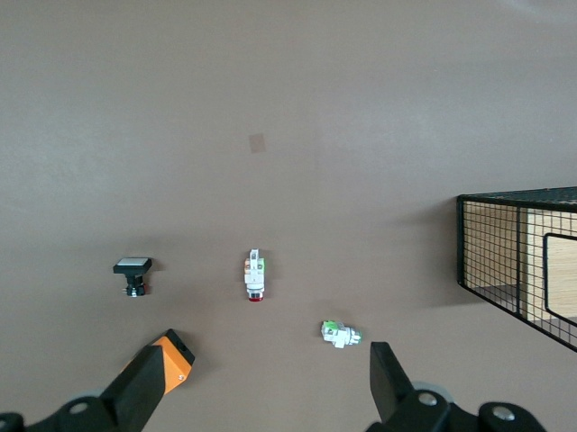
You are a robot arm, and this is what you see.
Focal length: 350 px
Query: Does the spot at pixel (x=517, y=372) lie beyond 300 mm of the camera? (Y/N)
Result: Y
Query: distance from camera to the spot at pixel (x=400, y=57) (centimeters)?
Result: It's roughly 54.9 cm from the lens.
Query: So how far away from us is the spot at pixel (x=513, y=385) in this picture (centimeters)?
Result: That's 62.7 cm.
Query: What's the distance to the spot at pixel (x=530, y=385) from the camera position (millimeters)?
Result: Its depth is about 628 mm.
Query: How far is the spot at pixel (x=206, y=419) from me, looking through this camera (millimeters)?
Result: The spot at pixel (x=206, y=419) sits about 612 mm away.
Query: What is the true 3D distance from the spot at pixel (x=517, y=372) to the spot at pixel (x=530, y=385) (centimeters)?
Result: They're about 3.7 cm apart.
